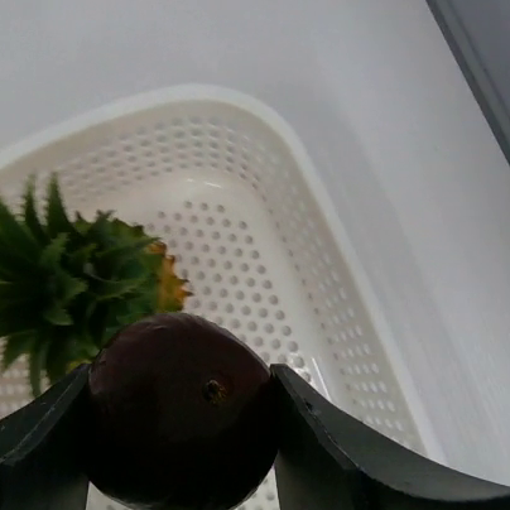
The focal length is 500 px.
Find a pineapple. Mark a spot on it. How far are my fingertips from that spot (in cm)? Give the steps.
Where the fingertips would meet: at (184, 374), depth ~ 14.9 cm
Pineapple: at (66, 280), depth ~ 19.1 cm
Ahead = object depth - fingertip depth = 19.1 - 14.9 = 4.2 cm
Right of the fingertips ~ -4.7 cm
Down from the fingertips ~ -3.0 cm
Distance = sqrt(ahead**2 + right**2 + down**2) = sqrt(4.2**2 + (-4.7)**2 + (-3.0)**2) = 7.0 cm
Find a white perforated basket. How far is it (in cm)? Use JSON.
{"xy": [198, 164], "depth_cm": 35.5}
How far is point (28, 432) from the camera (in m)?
0.092
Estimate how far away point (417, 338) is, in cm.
35.0
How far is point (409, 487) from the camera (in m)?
0.064
